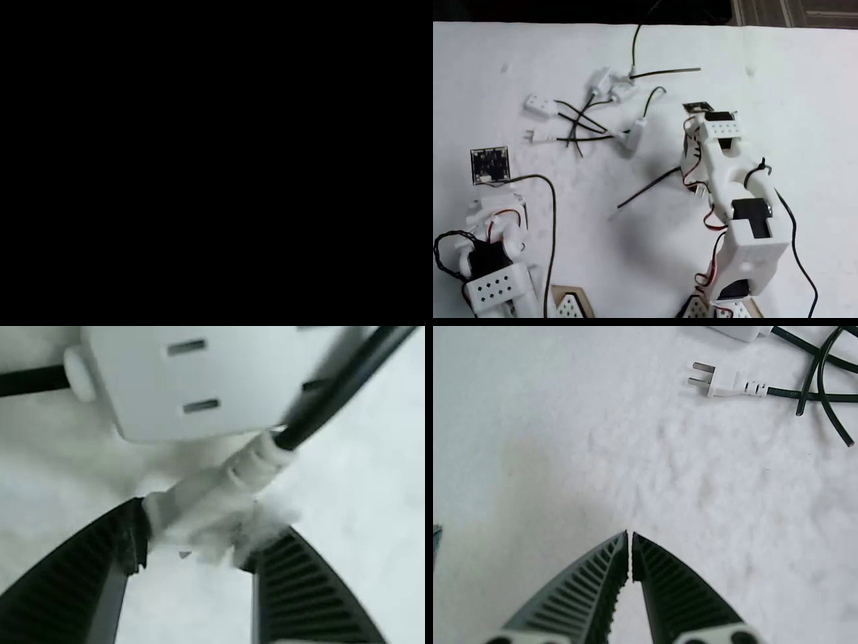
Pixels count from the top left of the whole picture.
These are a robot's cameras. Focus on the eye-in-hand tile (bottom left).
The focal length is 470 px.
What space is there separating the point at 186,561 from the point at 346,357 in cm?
8.3

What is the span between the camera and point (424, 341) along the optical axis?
3.93 inches

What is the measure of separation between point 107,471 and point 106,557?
0.025 meters

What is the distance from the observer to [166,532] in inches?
4.55

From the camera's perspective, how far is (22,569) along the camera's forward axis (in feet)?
0.478

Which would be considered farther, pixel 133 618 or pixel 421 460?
pixel 133 618

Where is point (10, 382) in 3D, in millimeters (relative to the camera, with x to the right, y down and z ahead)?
(-43, -22, 97)

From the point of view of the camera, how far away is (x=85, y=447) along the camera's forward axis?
11.6 cm

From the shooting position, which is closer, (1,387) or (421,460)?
(1,387)

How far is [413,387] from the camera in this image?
4.20 inches

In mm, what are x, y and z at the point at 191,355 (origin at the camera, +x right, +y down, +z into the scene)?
(-4, -22, 80)

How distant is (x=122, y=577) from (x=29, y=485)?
36 mm

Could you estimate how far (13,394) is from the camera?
10.0 centimetres

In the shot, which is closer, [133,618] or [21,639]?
[21,639]

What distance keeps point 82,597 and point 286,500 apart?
0.196ft

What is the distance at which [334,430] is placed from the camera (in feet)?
0.374

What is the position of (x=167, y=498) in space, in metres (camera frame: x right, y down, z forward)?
(-0.011, 0.003, 0.116)

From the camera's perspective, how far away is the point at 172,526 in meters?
0.114

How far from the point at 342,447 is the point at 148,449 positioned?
0.048 metres

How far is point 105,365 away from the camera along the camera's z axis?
0.082 m

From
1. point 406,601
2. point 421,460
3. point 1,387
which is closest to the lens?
point 1,387

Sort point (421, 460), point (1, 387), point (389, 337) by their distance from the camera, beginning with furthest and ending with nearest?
point (421, 460)
point (1, 387)
point (389, 337)

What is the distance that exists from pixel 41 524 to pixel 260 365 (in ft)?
0.276
